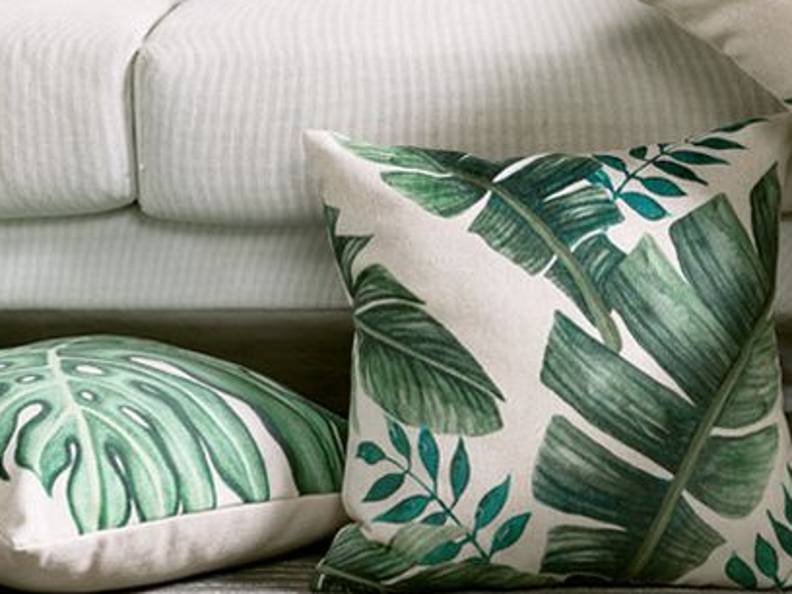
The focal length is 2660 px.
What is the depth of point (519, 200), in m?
2.295
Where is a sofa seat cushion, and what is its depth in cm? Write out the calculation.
Position in the image: (420, 66)
Edge pixels: (134, 90), (728, 61)
Size in pixels = sqrt((728 - 134)^2 + (90 - 61)^2) = 595 px
Real size: about 54.9 cm
Depth = focal length * real size / size in pixels = 2660 * 54.9 / 595 = 245.4 cm
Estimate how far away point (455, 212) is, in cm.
228.7
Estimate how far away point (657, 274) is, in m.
2.270
